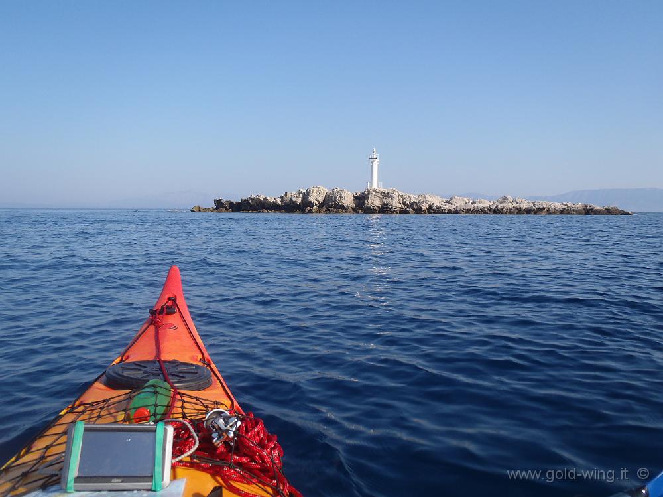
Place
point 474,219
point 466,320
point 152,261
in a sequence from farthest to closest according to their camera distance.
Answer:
point 474,219 → point 152,261 → point 466,320

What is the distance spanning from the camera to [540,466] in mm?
3648

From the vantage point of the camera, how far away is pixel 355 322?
810 centimetres

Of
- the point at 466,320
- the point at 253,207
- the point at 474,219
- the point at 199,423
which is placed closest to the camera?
the point at 199,423

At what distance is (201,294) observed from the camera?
10.6 meters

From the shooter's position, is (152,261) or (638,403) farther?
(152,261)

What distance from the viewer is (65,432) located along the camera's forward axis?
10.5 feet

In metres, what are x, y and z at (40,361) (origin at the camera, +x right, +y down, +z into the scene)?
(-4.14, 1.60, 6.18)

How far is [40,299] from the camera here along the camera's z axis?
390 inches

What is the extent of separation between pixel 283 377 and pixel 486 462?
2713mm

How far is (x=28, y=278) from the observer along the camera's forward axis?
12547 millimetres

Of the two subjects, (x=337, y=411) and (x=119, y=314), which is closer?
(x=337, y=411)

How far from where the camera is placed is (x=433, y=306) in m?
9.09

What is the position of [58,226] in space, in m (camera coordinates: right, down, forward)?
(-23.08, -1.85, 36.72)

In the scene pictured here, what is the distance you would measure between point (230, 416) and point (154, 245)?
68.4 feet

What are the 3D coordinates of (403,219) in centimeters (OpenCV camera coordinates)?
(876, -355, 5288)

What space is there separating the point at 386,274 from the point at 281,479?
34.3 feet

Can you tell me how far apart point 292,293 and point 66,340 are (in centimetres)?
485

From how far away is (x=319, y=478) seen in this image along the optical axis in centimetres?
361

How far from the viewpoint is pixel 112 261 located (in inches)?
639

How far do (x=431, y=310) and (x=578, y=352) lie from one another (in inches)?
116

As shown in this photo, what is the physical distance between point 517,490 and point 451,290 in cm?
750

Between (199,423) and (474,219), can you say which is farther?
(474,219)
